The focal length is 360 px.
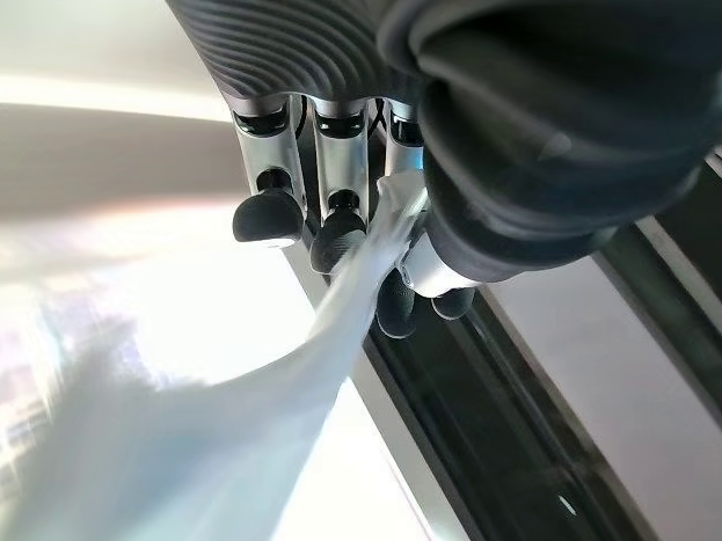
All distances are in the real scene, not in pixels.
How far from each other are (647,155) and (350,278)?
0.077m

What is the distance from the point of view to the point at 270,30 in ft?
0.235

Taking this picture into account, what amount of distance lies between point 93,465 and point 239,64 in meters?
0.091

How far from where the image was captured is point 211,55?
0.268 feet

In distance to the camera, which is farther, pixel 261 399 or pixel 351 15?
pixel 261 399

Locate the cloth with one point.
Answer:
[336,327]

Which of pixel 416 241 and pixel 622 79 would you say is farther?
pixel 416 241

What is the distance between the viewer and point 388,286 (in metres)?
0.140

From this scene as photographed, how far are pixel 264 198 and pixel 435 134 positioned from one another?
0.300 ft

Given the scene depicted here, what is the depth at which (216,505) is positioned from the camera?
0.077m

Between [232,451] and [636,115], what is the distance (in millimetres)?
93

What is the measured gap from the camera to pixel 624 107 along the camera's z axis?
4.2cm

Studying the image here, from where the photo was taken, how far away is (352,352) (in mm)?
104

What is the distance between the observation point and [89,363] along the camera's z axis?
88 millimetres

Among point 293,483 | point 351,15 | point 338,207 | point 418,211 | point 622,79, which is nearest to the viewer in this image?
point 622,79

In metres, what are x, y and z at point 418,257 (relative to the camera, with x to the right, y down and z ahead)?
(0.016, -0.004, 0.102)

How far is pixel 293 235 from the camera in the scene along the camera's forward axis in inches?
5.42

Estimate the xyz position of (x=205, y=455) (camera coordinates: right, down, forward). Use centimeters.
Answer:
(-3.4, 4.1, 7.8)
